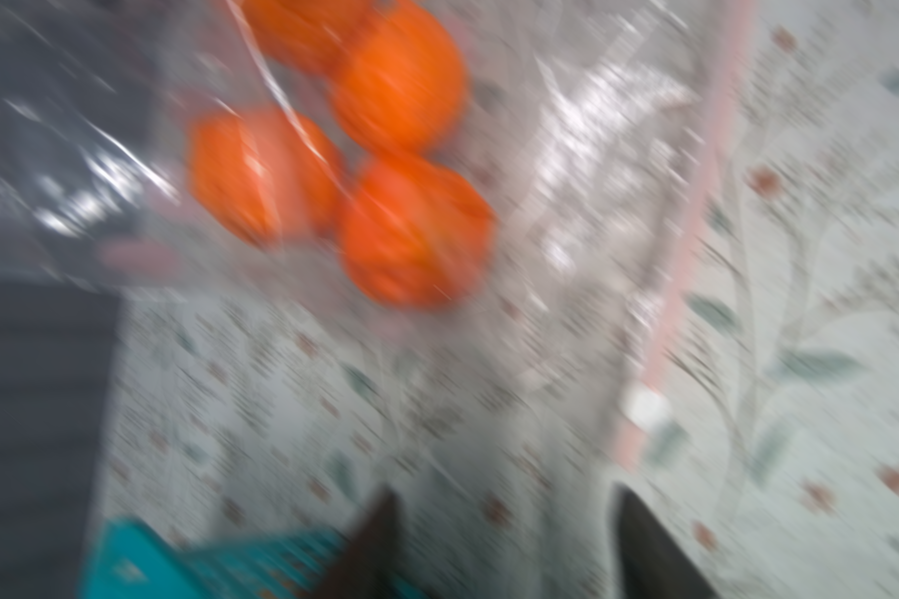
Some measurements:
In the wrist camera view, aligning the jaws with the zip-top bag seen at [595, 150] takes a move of 49 mm to the right and 61 mm up.
